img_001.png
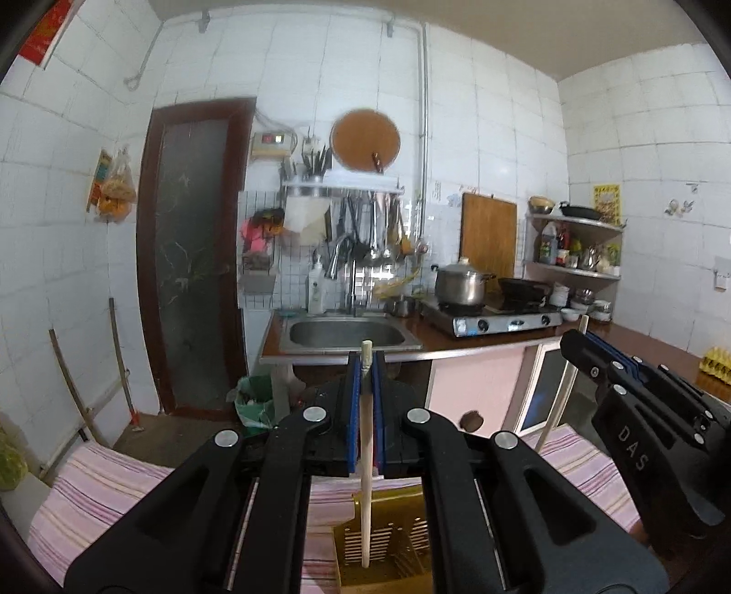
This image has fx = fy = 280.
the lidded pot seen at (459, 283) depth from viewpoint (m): 1.16
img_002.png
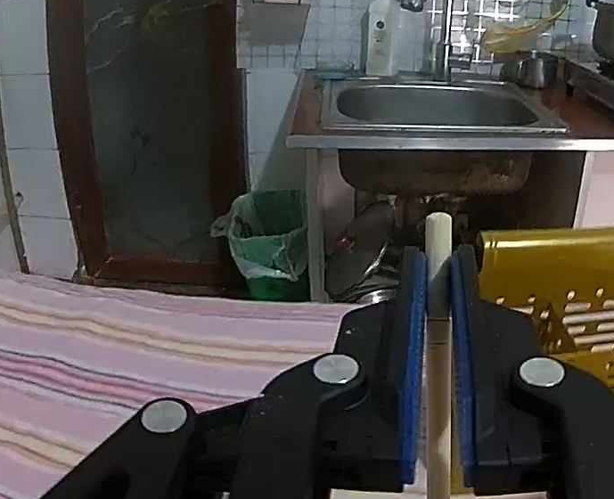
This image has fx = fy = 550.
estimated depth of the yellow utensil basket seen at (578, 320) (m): 0.36
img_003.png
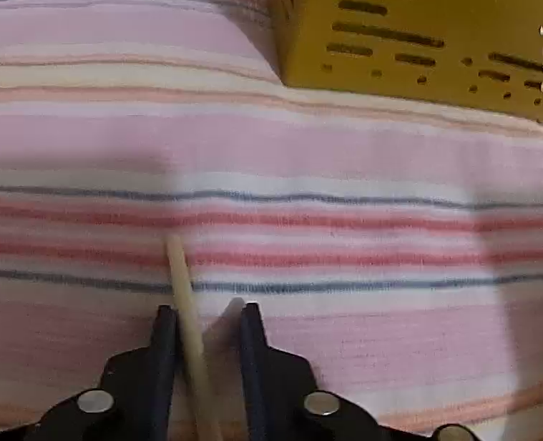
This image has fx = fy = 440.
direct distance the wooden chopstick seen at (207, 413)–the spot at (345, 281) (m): 0.06
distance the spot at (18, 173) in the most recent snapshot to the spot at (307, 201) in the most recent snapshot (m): 0.10
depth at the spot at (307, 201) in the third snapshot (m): 0.15
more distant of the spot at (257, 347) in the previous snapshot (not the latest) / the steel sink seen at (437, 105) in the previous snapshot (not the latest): steel sink seen at (437, 105) in the previous snapshot (not the latest)
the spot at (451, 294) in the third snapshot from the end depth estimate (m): 1.18
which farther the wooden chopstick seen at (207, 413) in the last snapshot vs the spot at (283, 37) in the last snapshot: spot at (283, 37) in the last snapshot
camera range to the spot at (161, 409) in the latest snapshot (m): 0.08
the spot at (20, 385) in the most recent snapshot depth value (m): 0.10
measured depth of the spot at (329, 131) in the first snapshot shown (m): 1.28
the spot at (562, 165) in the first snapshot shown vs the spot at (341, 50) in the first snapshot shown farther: spot at (562, 165) in the first snapshot shown
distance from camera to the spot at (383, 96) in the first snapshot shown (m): 1.30
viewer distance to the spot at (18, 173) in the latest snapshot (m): 0.13
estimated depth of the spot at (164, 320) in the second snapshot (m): 0.52
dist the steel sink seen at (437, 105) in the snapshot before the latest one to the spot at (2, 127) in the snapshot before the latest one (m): 1.43
